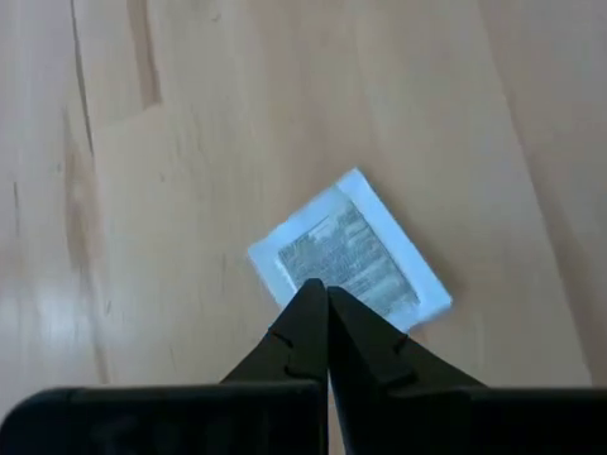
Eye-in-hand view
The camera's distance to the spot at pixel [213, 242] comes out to 6.6 inches.
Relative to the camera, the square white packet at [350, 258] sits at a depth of 5.8 inches.
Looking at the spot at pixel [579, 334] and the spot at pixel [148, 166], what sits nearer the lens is the spot at pixel [579, 334].
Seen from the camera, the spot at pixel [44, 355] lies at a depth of 7.7 inches.
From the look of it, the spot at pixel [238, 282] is 6.4 inches from the camera.
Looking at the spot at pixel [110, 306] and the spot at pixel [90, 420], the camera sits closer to the spot at pixel [90, 420].
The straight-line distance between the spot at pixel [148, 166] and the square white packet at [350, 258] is 4.0 inches.
